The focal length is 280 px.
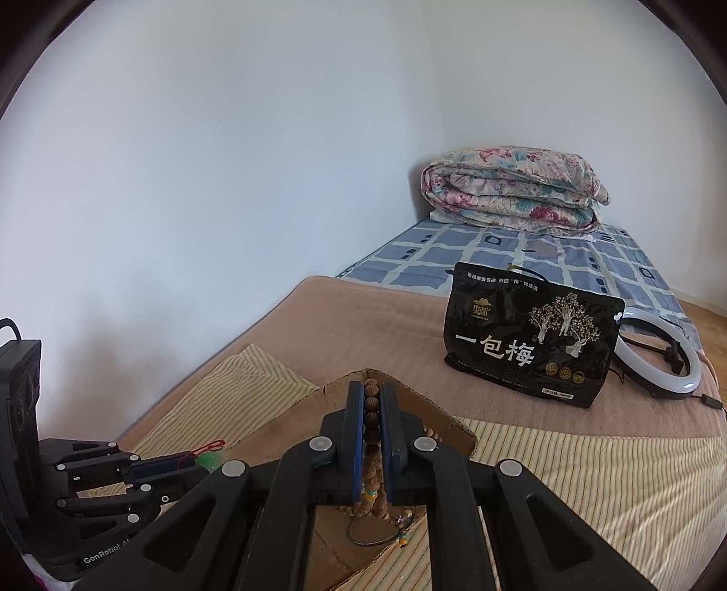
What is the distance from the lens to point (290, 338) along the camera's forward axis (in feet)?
1.647

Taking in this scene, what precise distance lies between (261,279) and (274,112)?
38.1 centimetres

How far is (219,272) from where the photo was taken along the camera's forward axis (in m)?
0.480

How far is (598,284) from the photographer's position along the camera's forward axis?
539 mm

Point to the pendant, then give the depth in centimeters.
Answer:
(210, 460), 14.4 centimeters

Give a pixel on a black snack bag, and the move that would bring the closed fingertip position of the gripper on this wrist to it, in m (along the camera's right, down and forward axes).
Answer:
(532, 337), offset (0.208, -0.010, 0.178)

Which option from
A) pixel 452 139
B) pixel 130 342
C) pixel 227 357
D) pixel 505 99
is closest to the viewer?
pixel 130 342

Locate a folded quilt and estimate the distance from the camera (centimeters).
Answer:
[509, 191], 85.9 centimeters

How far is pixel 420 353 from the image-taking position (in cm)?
43.1

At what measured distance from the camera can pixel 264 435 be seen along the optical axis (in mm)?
268

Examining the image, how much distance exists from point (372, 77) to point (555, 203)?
30.86 inches

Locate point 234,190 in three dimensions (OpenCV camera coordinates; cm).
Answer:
(-25.5, -24.3, 46.1)

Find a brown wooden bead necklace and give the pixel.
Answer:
(371, 416)

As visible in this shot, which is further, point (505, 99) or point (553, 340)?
point (505, 99)

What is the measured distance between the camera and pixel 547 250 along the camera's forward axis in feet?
2.429

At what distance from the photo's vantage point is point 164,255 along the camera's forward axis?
1.242 feet

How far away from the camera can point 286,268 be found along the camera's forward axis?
2.039 ft

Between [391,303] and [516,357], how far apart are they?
289 mm

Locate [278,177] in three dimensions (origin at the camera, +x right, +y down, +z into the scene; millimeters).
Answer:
(-190, -303, 537)

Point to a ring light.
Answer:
[659,359]

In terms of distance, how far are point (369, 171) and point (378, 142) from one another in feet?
0.406

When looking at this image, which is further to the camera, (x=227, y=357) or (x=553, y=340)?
(x=227, y=357)
